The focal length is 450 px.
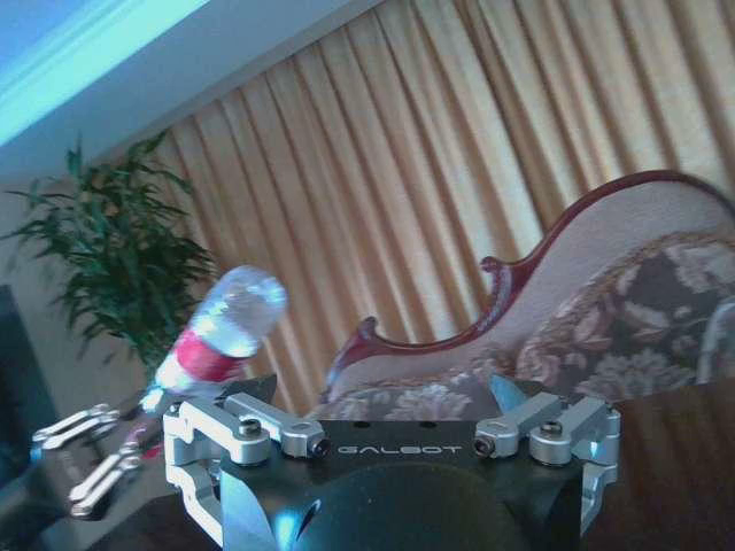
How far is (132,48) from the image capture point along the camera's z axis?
1850 millimetres

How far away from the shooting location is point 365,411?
165.0 cm

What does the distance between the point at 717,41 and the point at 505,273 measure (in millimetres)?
1358

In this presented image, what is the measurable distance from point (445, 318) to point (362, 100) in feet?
4.037

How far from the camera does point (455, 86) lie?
87.24 inches

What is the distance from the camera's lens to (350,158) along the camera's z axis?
2.430 m

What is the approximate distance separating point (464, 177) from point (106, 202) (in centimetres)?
177.6

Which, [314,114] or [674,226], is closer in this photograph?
[674,226]

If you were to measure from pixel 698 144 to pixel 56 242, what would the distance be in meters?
2.902

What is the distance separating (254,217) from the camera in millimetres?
2656

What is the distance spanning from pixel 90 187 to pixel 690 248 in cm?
245.6

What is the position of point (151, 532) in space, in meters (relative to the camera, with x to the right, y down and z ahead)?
(-0.340, 0.409, 0.713)

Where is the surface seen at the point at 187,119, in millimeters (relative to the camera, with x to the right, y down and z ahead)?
(-1068, -962, 2725)

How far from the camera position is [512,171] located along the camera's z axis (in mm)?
2135

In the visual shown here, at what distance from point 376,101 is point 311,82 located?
392 mm

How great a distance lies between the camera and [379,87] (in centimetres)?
233.8

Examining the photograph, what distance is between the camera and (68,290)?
206.0 cm

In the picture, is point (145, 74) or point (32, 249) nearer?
point (145, 74)

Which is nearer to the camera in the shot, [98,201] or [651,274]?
[651,274]

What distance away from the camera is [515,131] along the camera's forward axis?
7.089ft

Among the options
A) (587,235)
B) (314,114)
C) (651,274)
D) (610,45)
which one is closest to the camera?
(651,274)

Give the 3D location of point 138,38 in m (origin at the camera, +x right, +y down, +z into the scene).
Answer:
(-0.925, -0.985, 1.833)

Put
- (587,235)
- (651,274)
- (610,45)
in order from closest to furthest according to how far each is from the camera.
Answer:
(651,274) → (587,235) → (610,45)
